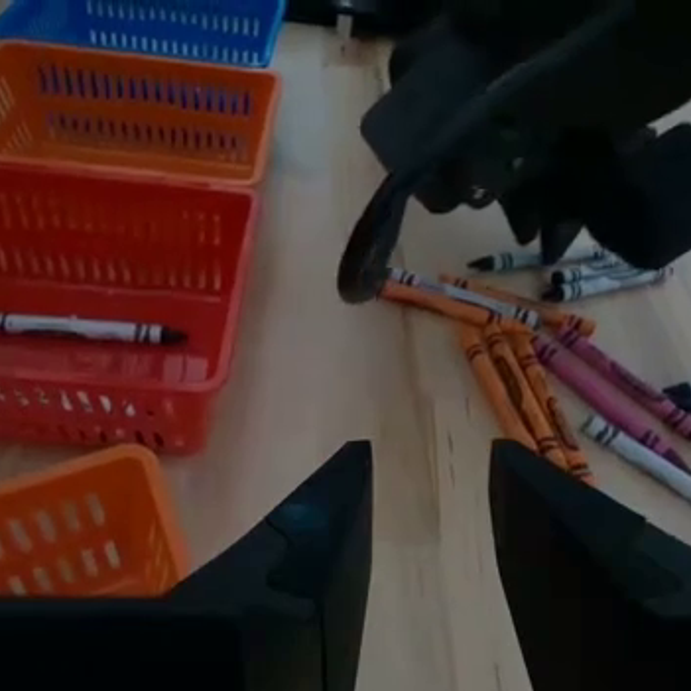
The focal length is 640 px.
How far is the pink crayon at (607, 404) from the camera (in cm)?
28.2
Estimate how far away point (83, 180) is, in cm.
27.0
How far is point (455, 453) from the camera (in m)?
0.268
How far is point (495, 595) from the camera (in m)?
0.228
